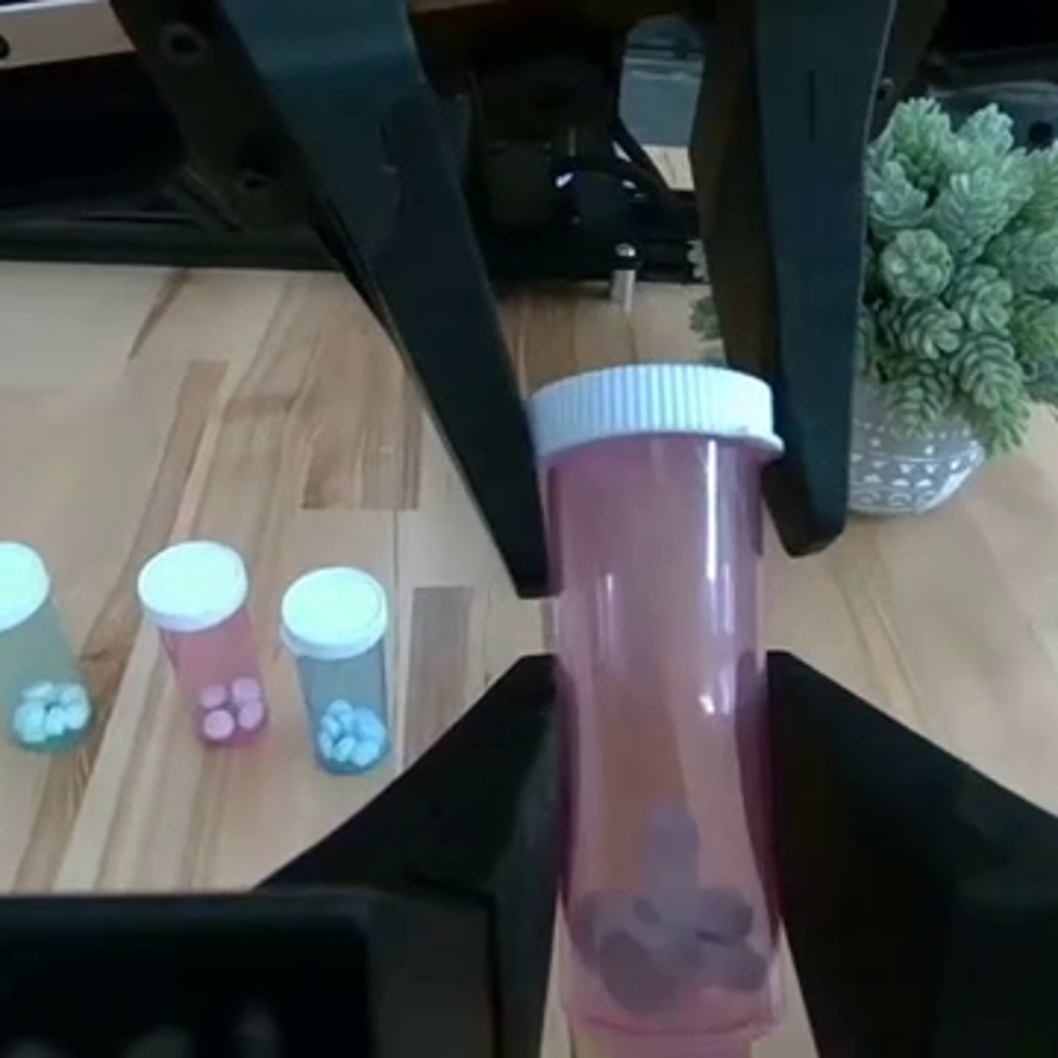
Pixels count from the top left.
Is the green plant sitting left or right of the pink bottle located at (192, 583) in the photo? right
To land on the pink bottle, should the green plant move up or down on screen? down
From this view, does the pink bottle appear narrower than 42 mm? yes
